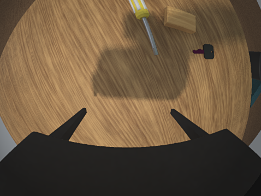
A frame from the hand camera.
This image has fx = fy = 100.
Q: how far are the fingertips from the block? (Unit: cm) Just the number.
14.2
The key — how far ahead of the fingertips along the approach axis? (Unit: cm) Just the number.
2.1
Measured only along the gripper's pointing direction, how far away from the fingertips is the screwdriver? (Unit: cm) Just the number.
1.1
